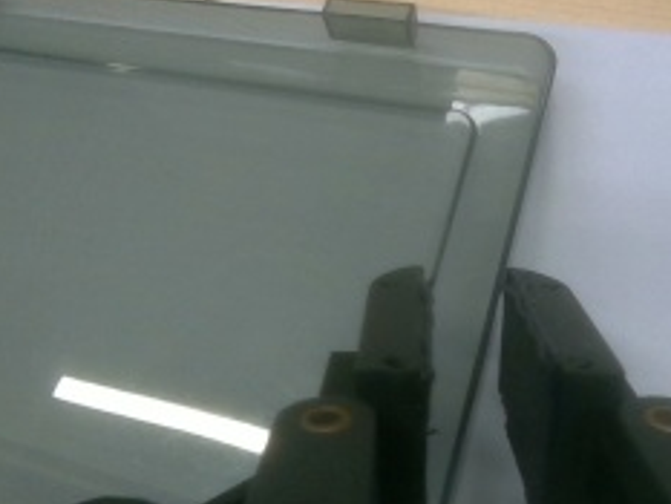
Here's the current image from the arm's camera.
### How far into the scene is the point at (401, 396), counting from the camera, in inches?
2.8

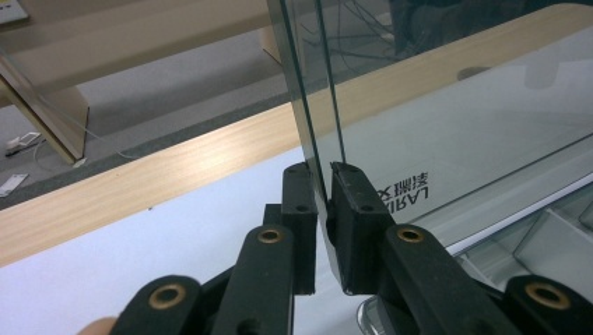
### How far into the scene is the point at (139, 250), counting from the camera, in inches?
8.0

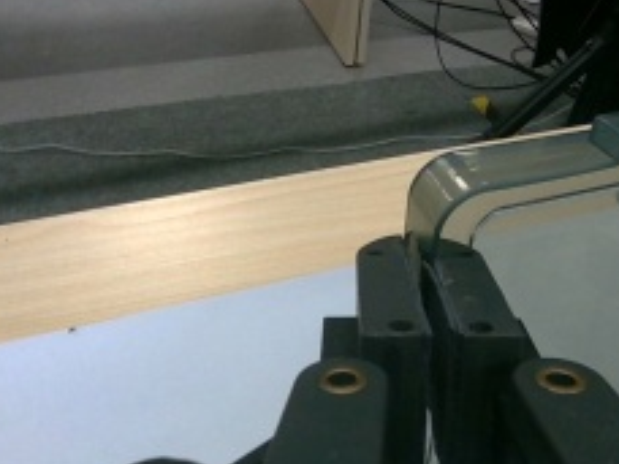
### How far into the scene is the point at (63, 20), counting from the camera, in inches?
72.4

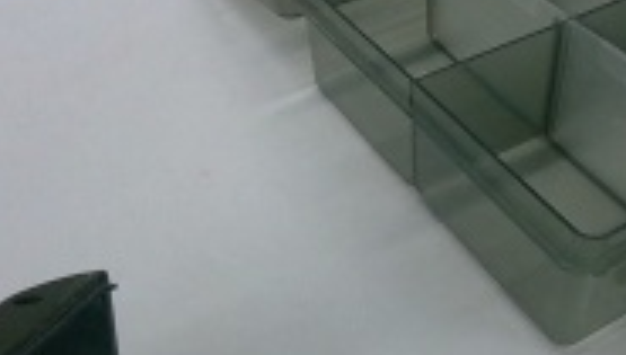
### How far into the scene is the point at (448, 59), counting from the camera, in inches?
10.0

